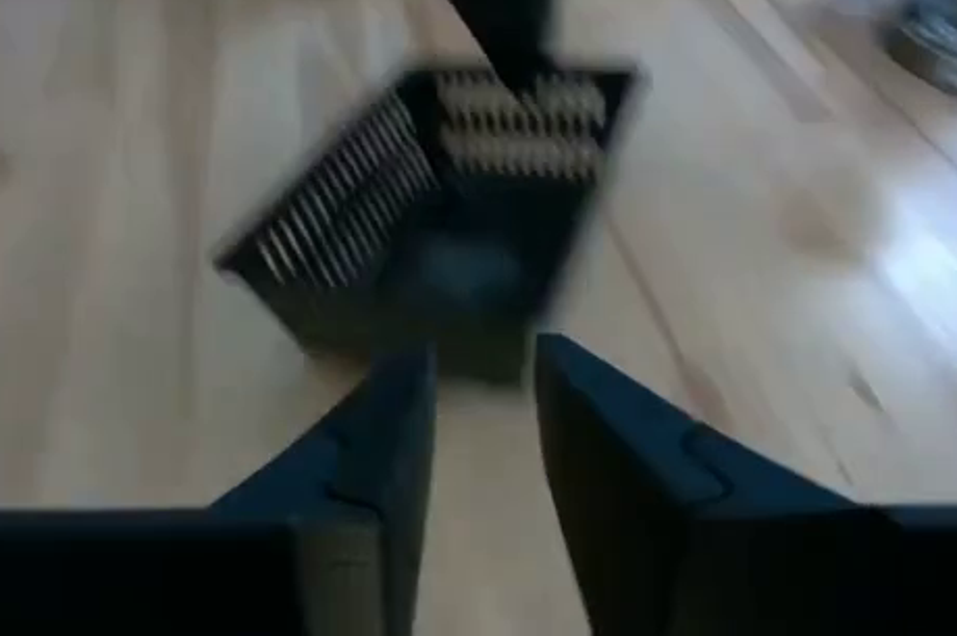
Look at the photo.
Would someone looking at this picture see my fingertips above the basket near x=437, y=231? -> No.
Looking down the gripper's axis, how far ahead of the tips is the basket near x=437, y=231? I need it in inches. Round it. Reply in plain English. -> The forward distance from the fingertips along the tool axis to the basket near x=437, y=231 is 8 inches.
